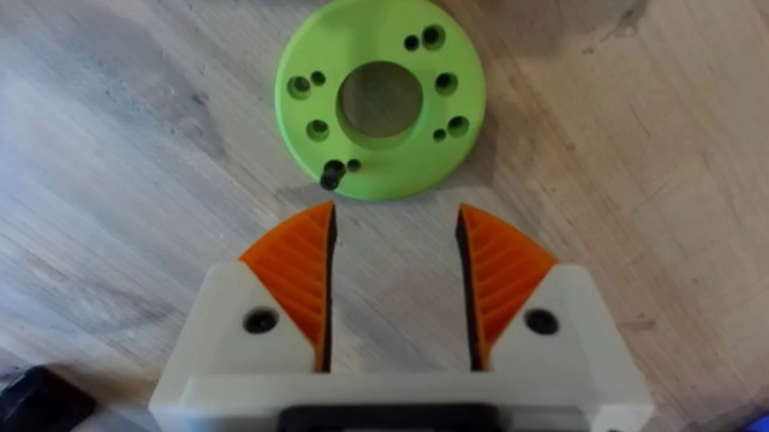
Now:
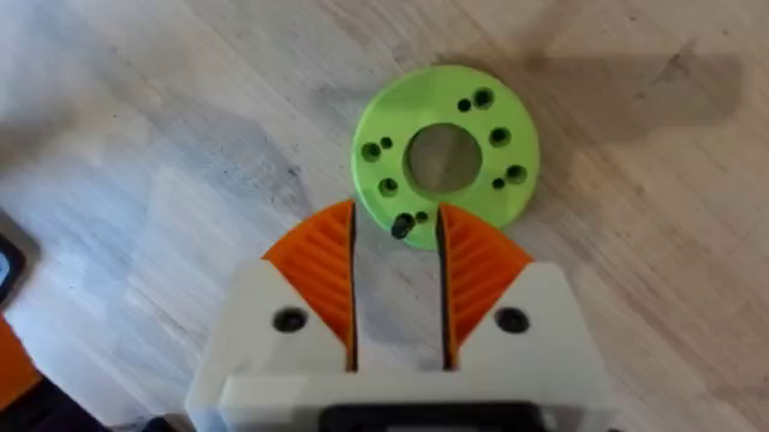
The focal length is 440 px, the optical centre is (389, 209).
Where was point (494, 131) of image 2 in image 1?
[440, 76]
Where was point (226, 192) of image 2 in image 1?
[109, 118]
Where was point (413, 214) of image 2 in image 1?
[345, 161]
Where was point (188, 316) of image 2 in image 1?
[67, 260]
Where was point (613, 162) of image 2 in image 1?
[551, 118]
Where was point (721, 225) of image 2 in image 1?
[635, 184]
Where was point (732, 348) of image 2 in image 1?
[621, 291]
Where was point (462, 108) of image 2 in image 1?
[408, 46]
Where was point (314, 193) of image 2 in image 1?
[225, 127]
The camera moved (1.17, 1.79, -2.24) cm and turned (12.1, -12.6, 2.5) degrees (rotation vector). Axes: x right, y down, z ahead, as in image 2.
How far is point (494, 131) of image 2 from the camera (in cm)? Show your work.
Same point in image 1: (440, 76)
Lens distortion: small
With the camera's turn undone = (440, 76) rotated by (-12.1, 12.6, -2.5) degrees = (534, 165)
Disparity in x = 534 − 494 = 40 px
Pixels from centre = 534 − 389 = 145 px
Depth = (focal length × move right − pixels from centre × move ahead) ÷ disparity = (440 × 1.17 − 145 × (-2.24)) ÷ 40 = (514.8 − (-324.8)) ÷ 40 = 839.6 ÷ 40 = 21.0 cm
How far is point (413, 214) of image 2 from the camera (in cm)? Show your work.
Same point in image 1: (345, 161)
Lens distortion: small
With the camera's turn undone = (345, 161) rotated by (-12.1, 12.6, -2.5) degrees = (442, 254)
Disparity in y = 254 − 214 = 40 px
Pixels from centre = 254 − 209 = 45 px
Depth = (focal length × move down − pixels from centre × move ahead) ÷ disparity = (440 × 1.79 − 45 × (-2.24)) ÷ 40 = (787.6 − (-100.8)) ÷ 40 = 888.4 ÷ 40 = 22.2 cm
